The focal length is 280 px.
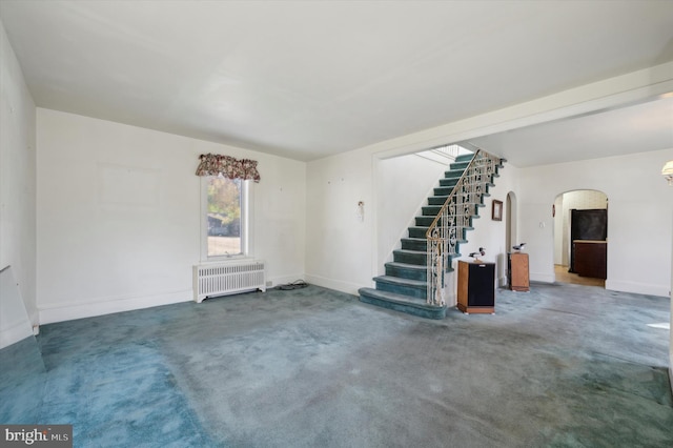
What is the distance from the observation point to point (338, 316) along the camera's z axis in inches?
163

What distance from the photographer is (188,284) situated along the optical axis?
483cm

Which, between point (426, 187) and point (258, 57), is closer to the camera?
point (258, 57)

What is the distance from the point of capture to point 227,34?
2.16 m

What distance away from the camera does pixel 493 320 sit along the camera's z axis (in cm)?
403

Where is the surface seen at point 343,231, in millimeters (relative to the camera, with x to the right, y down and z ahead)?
(137, 158, 5703)

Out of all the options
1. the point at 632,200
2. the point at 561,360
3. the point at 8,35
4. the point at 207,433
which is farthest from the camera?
the point at 632,200

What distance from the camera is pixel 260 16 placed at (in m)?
1.97

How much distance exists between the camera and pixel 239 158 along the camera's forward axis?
5.45m

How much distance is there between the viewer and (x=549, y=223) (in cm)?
700

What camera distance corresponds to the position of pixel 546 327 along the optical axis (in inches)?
147

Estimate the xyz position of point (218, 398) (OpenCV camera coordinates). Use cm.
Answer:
(-90, 132, 216)

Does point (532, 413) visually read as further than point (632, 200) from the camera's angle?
No

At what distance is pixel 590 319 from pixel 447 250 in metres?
2.11

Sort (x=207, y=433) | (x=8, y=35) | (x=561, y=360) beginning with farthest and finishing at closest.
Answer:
(x=561, y=360) > (x=8, y=35) > (x=207, y=433)

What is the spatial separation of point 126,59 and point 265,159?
338 cm

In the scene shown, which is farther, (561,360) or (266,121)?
(266,121)

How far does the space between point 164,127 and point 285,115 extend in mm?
2033

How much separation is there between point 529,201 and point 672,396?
5903 millimetres

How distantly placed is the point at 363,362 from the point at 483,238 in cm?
407

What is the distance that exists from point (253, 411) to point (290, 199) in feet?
15.5

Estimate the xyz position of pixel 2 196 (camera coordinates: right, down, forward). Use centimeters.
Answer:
(-250, -21, 213)

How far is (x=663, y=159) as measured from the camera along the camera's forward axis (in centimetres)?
552
